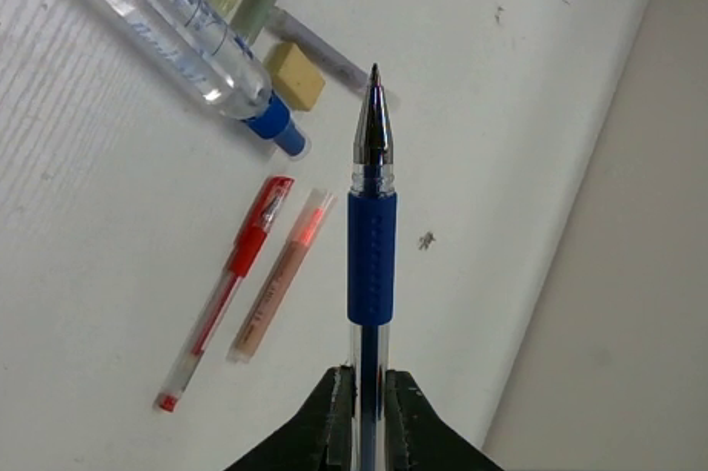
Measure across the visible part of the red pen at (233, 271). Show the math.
Real span ≈ 14.6 cm
Opposite edges: (163, 409), (282, 177)
Span in pixels = √((282 − 163)² + (409 − 177)²) = 261 px
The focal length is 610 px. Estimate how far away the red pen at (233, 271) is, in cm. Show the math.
Depth = focal length × real span / span in pixels = 610 × 14.6 / 261 = 34.1 cm
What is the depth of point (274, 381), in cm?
39.4
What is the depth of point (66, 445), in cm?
29.1
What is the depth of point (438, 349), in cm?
55.4
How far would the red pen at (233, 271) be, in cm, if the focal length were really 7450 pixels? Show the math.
Depth = focal length × real span / span in pixels = 7450 × 14.6 / 261 = 416.7 cm
